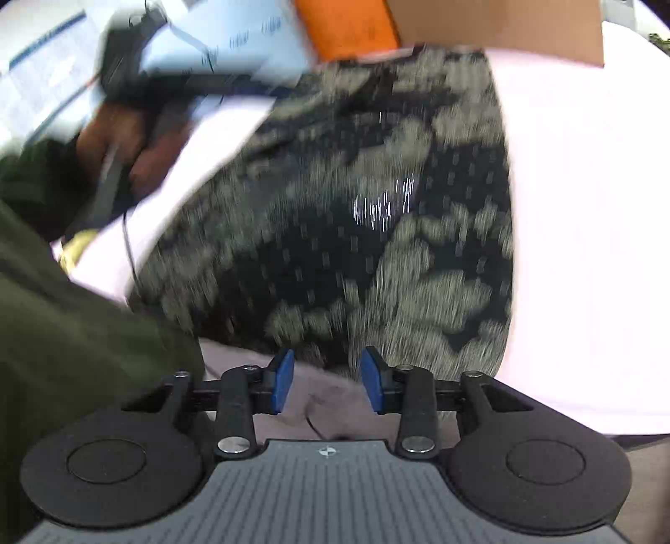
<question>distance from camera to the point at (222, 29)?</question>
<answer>0.522m</answer>
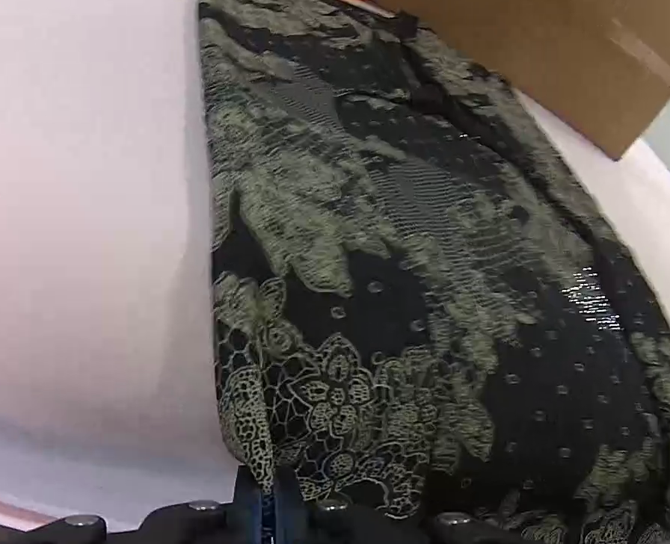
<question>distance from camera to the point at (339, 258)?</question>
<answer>0.228m</answer>
